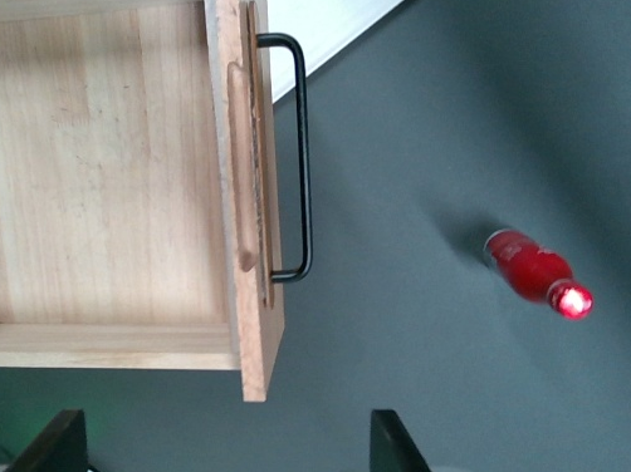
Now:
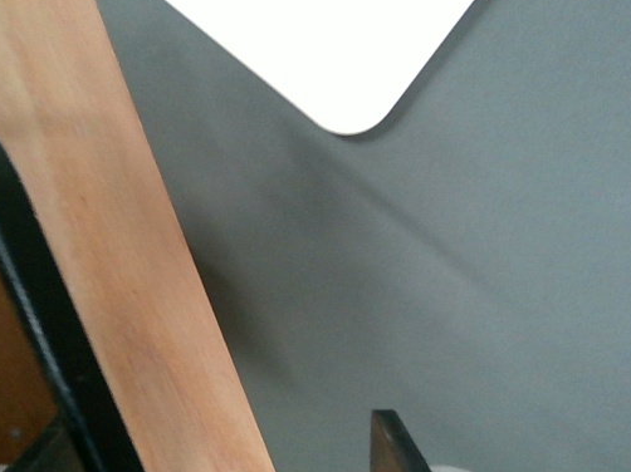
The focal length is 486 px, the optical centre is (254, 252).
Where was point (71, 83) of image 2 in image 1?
[137, 42]
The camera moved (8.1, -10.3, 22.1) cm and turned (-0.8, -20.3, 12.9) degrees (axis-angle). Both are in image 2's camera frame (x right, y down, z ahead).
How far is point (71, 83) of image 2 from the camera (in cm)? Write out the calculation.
Match in image 1: (137, 42)
Lens distortion: small
Corrected for the turn = (137, 42) rotated by (0.8, 20.3, -12.9) degrees = (267, 53)
Parallax in x = 267 - 71 = 196 px
Pixels from centre = 267 - 254 = 13 px
Depth = (focal length * move right - pixels from centre * move ahead) / parallax = (486 * 8.1 - 13 * 22.1) / 196 = (3936.6 - 287.3) / 196 = 3649.3 / 196 = 18.6 cm
